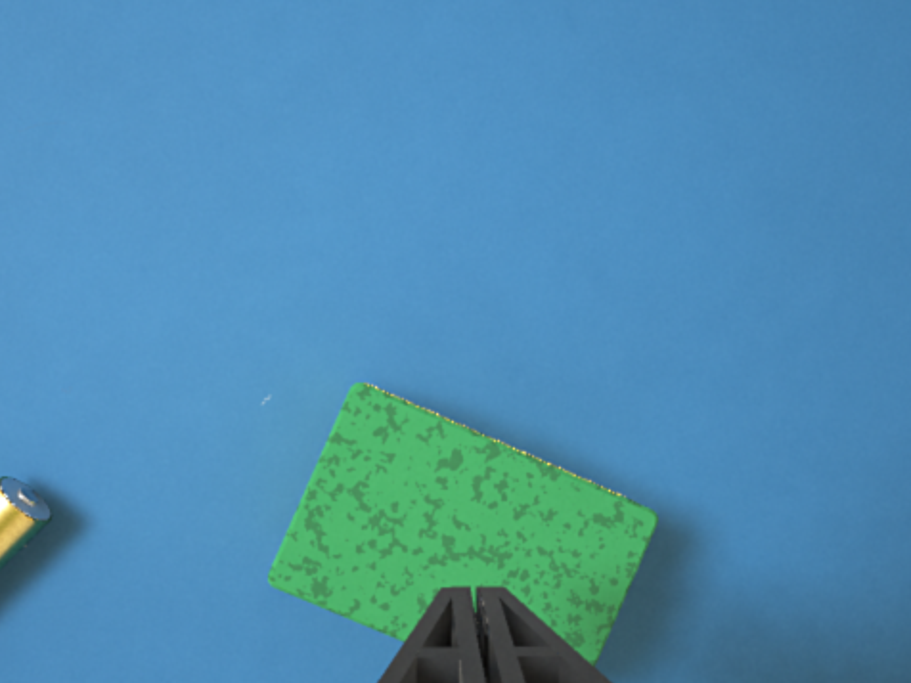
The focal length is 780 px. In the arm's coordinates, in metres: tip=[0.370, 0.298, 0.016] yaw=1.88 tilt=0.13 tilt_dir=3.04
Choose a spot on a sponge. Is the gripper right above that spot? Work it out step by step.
Sponge: at (454, 525)
Going straight down, the gripper lands at: (447, 549)
Error right in the picture ≈ 0.002 m
Error up in the picture ≈ 0.006 m
Picture right, in the arm's axes = (cos(yaw), sin(yaw)) = (cos(1.88), sin(1.88)) = (-0.304, 0.953)
Picture up, in the arm's axes = (-sin(yaw), cos(yaw)) = (-0.953, -0.304)
Move = error right × picture right + error up × picture up = 0.002 × (-0.304, 0.953) + 0.006 × (-0.953, -0.304) = (-0.006, 0.000) m
Target = tip + move = (0.370, 0.298) + (-0.006, 0.000) = (0.364, 0.298) m
Length of the move = √((-0.006)² + 0.000²) = 0.006 m
Lined up (within 0.02 m)? 0.006 < 0.02, so yes
